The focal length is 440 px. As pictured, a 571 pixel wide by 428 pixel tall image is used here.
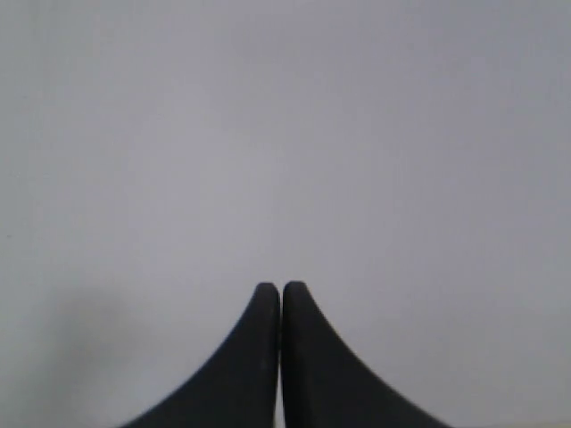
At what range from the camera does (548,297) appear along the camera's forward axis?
25.85 inches

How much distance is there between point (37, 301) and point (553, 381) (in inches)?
30.90

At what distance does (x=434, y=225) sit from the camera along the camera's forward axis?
66.3 centimetres

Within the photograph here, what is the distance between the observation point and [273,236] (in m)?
0.671

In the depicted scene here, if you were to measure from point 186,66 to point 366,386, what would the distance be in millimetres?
666

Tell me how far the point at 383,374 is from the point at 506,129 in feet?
1.341

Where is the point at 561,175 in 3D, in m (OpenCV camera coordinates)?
(0.413, -0.021, 0.656)

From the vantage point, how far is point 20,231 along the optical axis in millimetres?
686

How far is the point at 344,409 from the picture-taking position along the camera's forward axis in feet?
0.209

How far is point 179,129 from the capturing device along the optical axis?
0.678 meters

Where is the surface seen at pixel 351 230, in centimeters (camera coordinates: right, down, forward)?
(10.6, 6.2, 66.7)

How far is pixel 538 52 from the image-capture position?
0.657 metres

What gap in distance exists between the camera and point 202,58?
0.678 m

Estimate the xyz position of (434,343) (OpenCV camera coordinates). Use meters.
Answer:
(0.230, 0.231, 0.664)

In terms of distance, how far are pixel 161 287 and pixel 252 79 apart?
34.7 cm

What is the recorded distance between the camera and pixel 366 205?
66.7 centimetres

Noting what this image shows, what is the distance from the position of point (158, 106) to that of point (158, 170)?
0.324ft

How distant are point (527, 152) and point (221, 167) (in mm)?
456
